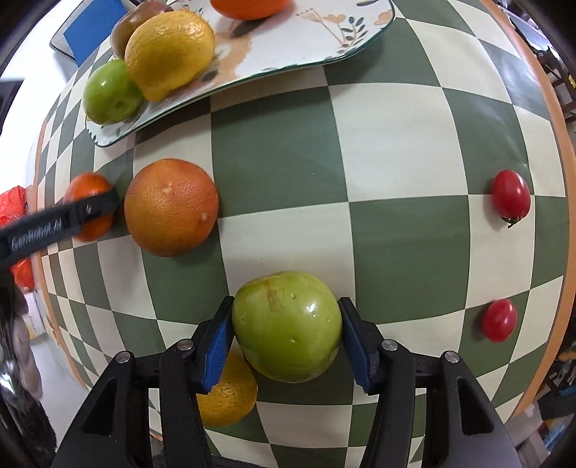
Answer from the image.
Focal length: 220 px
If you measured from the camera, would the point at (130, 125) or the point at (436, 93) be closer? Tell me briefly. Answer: The point at (436, 93), by the look of it.
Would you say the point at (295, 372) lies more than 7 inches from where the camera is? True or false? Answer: False
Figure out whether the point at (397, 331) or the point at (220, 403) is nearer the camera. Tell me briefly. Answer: Pretty sure it's the point at (220, 403).
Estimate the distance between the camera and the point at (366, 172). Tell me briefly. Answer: Around 4.5 inches.
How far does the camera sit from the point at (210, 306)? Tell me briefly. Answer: Roughly 5.8 inches.
